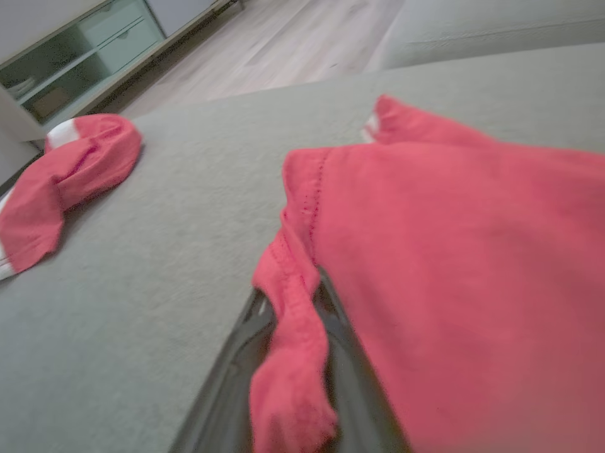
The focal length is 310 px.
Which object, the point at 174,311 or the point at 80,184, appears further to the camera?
the point at 80,184

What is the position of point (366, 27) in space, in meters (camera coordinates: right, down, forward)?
(0.281, -0.878, 1.442)

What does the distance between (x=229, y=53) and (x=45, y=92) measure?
1.044 metres

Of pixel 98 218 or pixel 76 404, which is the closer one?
pixel 76 404

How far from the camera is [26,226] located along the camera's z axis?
262mm

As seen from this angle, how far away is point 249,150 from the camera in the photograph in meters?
0.259

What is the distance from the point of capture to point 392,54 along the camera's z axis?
0.455 m

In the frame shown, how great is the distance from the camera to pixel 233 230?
0.640ft

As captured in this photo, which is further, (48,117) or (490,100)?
(48,117)

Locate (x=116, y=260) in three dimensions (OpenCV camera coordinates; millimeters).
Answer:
(-137, 25, 219)

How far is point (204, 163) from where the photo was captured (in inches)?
10.63

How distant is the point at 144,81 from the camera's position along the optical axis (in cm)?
218.6

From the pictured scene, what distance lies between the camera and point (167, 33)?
6.653ft

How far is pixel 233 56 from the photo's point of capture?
1851 mm

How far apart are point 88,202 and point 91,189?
2.8cm

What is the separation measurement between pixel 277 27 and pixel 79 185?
200.9 cm

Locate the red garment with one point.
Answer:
(484,251)

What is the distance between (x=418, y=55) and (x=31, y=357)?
507 mm
